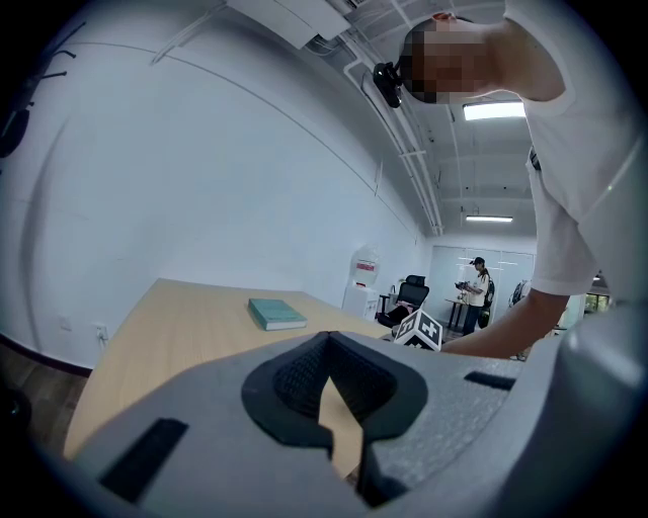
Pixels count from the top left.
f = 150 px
Which is the far one, the point at x=426, y=195 or the point at x=347, y=278? -> the point at x=426, y=195
How far is the point at x=312, y=150 away from the point at x=236, y=143? -> 0.67 m
Please compute the straight-line distance between the point at x=443, y=303 and the point at x=426, y=195. -> 3.31 m
Find the distance between the point at x=333, y=181 and the camera. -> 1.43 m
How much more depth does the point at x=443, y=303 have than the point at x=236, y=143? -> 3.09 m
